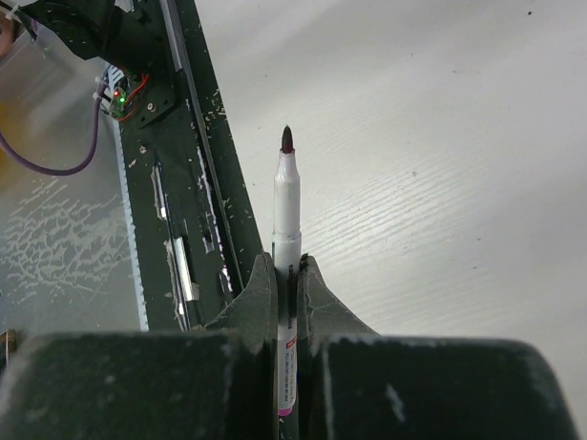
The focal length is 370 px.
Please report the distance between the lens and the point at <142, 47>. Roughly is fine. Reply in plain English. In this image, the depth of the point at <142, 47> is roughly 45 cm.
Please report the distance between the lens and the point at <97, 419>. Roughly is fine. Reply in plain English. In this image, the depth of the point at <97, 419> is roughly 3 cm.
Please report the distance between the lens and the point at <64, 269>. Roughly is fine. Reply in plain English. In this image, the depth of the point at <64, 269> is roughly 49 cm.
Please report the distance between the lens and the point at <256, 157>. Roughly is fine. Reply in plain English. In this image, the depth of the point at <256, 157> is roughly 38 cm.
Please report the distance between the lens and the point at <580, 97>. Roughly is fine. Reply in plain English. In this image, the depth of the point at <580, 97> is roughly 25 cm.
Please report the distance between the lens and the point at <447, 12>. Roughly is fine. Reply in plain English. In this image, the depth of the point at <447, 12> is roughly 31 cm.
